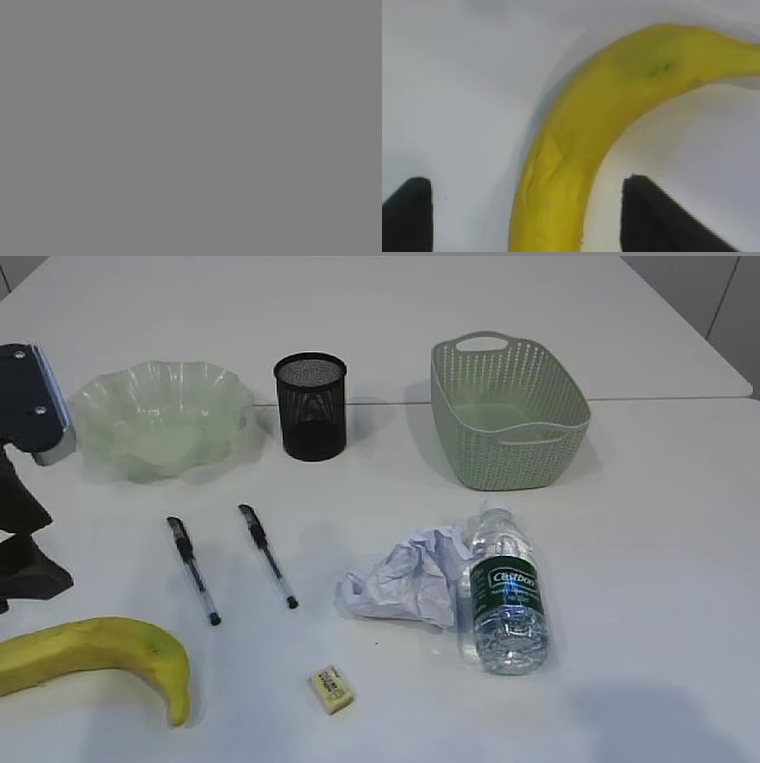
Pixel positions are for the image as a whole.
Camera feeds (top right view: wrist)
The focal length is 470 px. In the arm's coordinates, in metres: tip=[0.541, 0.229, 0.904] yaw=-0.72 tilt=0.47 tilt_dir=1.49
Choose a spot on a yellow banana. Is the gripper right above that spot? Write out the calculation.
Yellow banana: pixel (593, 132)
Going straight down, the gripper lands at: (583, 159)
Offset right in the picture ≈ 0.005 m
Offset up in the picture ≈ 0.012 m
Picture right, in the arm's axes = (cos(yaw), sin(yaw)) = (cos(-0.72), sin(-0.72)) = (0.752, -0.659)
Picture up, in the arm's axes = (-sin(yaw), cos(yaw)) = (0.659, 0.752)
Move = offset right × picture right + offset up × picture up = 0.005 × (0.752, -0.659) + 0.012 × (0.659, 0.752) = (0.012, 0.006) m
New position = tip + move = (0.541, 0.229) + (0.012, 0.006) = (0.553, 0.235) m
Length of the move = √(0.012² + 0.006²) = 0.013 m
Lined up (within 0.02 m)? 0.013 < 0.02, so yes
